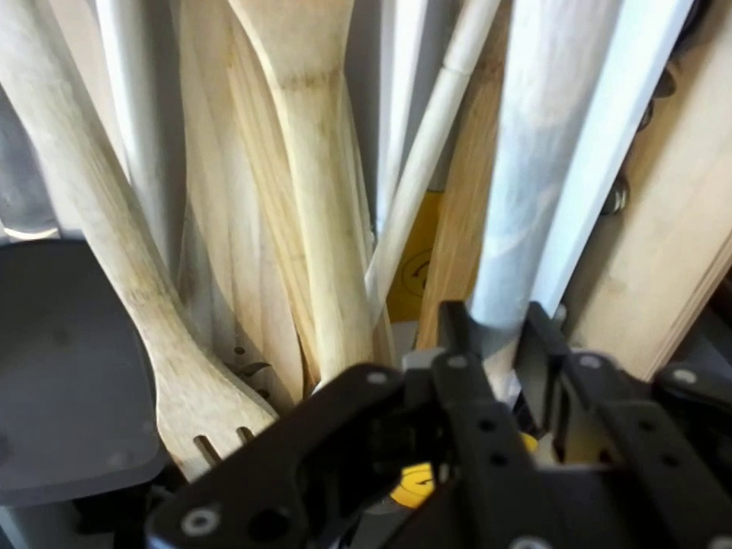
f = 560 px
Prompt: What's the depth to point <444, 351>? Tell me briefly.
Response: Point <444, 351> sits 134 millimeters from the camera.

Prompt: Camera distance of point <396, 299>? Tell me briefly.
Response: The camera is separated from point <396, 299> by 303 millimeters.

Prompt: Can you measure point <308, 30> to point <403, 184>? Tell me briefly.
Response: distance from point <308, 30> to point <403, 184> is roughly 66 millimeters

